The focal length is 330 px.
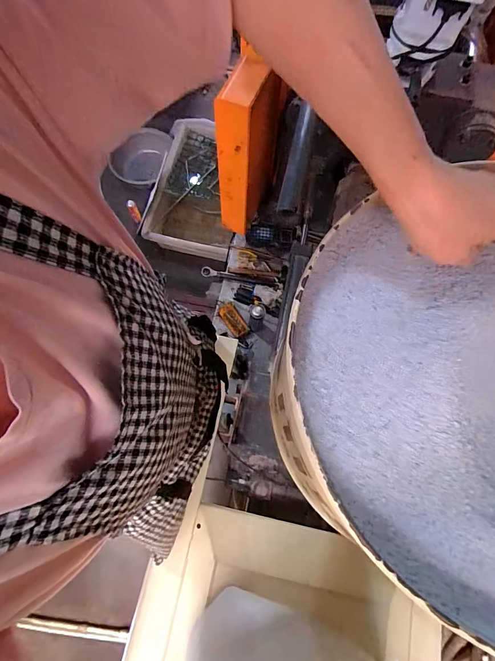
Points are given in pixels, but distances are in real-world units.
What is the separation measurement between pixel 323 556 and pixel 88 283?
31.07 inches

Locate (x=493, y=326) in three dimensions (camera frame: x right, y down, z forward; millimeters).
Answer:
(207, -3, 279)

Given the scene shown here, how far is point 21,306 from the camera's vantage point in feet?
0.604

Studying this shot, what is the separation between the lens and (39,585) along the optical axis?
0.224 meters

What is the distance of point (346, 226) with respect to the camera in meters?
0.363

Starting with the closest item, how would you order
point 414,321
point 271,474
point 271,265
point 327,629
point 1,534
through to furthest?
point 1,534, point 414,321, point 327,629, point 271,474, point 271,265

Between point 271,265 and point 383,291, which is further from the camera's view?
point 271,265

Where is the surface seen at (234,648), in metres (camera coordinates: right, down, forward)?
(-0.022, 0.515, 0.539)

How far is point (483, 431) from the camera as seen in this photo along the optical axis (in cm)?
27.8

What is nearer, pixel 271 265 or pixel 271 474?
pixel 271 474

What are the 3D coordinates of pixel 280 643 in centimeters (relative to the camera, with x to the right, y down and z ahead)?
(5.2, 49.9, 52.9)

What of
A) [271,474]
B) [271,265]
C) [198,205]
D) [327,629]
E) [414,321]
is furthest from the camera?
[198,205]

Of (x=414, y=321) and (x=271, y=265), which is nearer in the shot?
(x=414, y=321)

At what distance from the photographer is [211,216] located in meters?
2.700

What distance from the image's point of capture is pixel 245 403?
0.962 metres

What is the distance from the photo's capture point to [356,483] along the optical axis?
27.8 centimetres

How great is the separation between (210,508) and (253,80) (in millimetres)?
1161

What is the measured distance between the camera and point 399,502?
27.5 cm

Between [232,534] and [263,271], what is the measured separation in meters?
1.144

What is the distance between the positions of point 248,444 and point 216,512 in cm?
19.9

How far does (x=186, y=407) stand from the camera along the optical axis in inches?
15.41

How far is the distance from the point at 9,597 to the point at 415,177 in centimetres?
37.1

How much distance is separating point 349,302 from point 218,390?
11.44 inches
